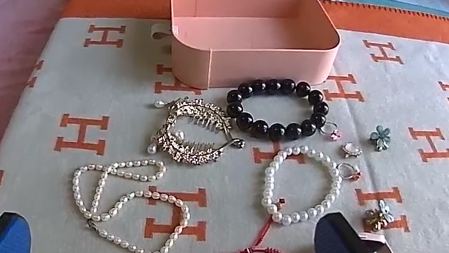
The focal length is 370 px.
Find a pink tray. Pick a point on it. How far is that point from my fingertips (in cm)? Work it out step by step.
Where the fingertips would meet: at (174, 202), depth ≈ 13.1 cm
Pink tray: at (232, 32), depth ≈ 43.9 cm
Forward = object depth - fingertip depth = 43.9 - 13.1 = 30.8 cm
Right of the fingertips ≈ 7.0 cm
Down from the fingertips ≈ -12.2 cm
Total distance = √(forward² + right² + down²) = √(30.8² + 7.0² + (-12.2)²) = 33.9 cm
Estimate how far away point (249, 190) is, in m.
0.294
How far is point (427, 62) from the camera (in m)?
0.412
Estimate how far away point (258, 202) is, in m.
0.286
